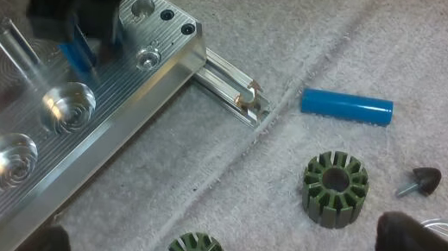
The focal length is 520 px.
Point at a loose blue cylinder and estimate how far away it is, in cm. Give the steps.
Pixel: (345, 106)
Edges: (301, 99), (392, 114)
Size in the image = √((392 − 301)² + (114 − 99)²) = 92 px
True size ≈ 6.4 cm
Depth = focal length × true size / size in the image = 520 × 6.4 / 92 = 36.2 cm
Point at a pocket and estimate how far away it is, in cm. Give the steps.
Pixel: (69, 104)
Edges: (40, 116), (95, 99)
Size in the image = √((95 − 40)² + (116 − 99)²) = 58 px
True size ≈ 4.0 cm
Depth = focal length × true size / size in the image = 520 × 4.0 / 58 = 35.9 cm
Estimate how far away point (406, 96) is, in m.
0.40
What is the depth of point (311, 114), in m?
0.40
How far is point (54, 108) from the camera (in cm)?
36.8
